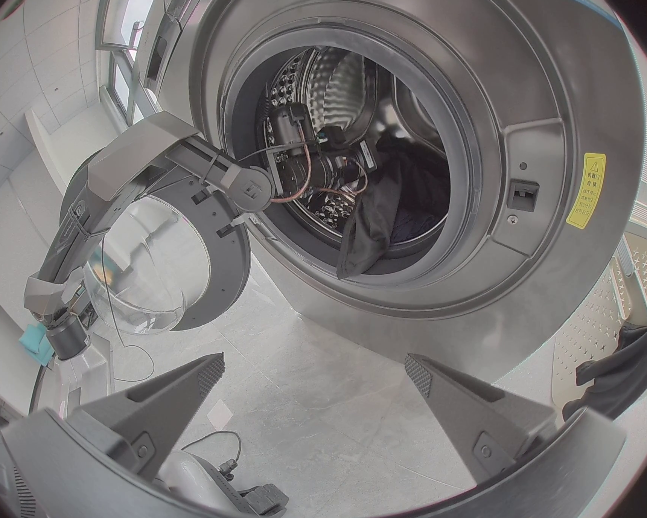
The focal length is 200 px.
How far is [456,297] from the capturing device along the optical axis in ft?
0.669

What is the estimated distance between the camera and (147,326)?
305 mm

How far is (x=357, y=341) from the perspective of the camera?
51.3cm

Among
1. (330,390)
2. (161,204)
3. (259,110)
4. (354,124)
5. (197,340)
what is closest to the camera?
(259,110)

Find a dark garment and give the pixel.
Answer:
[370,224]

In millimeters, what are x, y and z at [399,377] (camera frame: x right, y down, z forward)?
(195, 297, 433)

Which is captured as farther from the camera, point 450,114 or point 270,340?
point 270,340

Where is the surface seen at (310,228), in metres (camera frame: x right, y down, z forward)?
(-0.025, -0.059, 0.374)

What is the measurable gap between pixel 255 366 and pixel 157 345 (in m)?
0.685

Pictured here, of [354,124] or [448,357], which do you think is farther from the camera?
[354,124]

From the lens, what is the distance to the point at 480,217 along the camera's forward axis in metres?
0.131

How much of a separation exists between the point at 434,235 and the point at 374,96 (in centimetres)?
30.9

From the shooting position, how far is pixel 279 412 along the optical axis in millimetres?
445

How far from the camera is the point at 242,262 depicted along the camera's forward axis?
0.383m

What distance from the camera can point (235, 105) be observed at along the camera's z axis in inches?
6.97

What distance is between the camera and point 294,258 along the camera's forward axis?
392 millimetres

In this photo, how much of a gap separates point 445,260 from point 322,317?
0.407 metres

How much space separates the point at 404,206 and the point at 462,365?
30.9 centimetres
